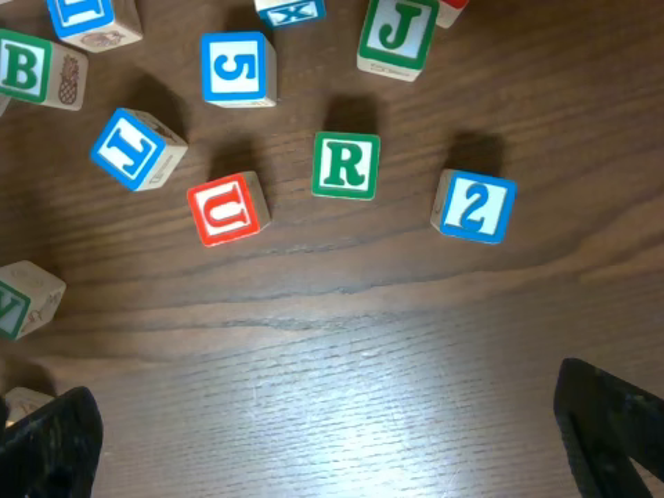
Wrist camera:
**Question:** Of two statements, 'the cropped cube located at (139, 151) is left of the centre' and 'the cropped cube located at (139, 151) is right of the centre', which is false, the first or the second?
**Answer:** the second

**Question:** Which side of the cropped cube located at (139, 151), left or right in the camera view, faces away from the green picture cube located at (347, 151)?
**Answer:** left

